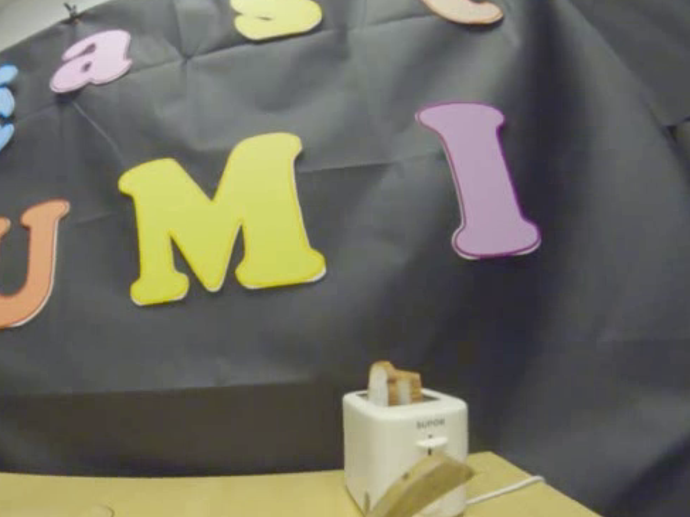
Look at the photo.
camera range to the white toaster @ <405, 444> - 49.8cm
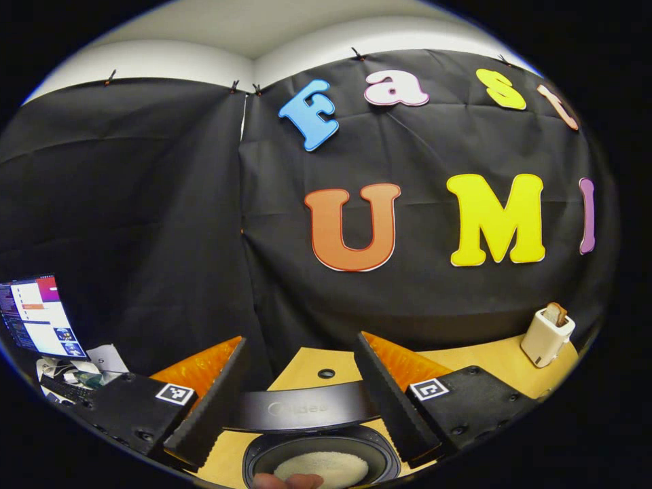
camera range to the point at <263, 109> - 74.1cm
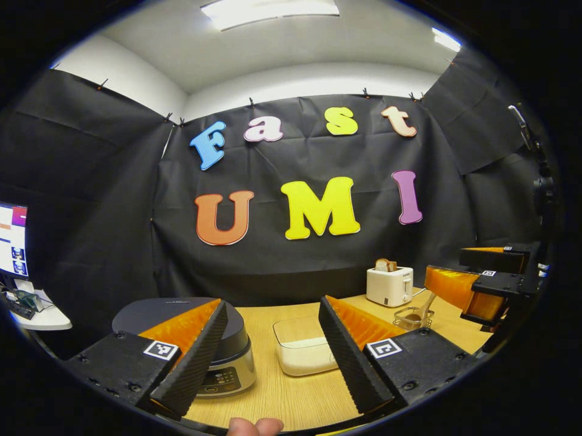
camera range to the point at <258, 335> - 45.9cm
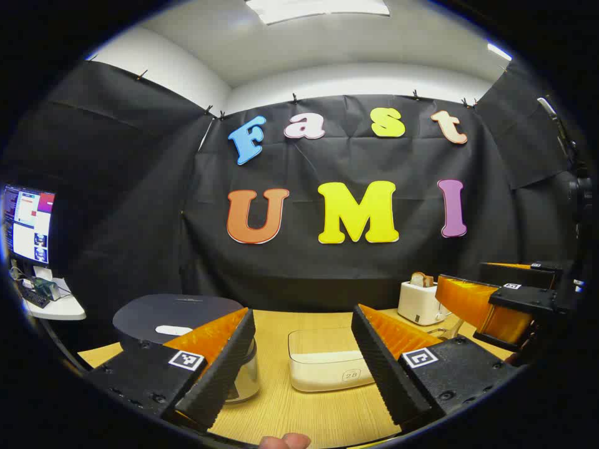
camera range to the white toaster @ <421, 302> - 48.4cm
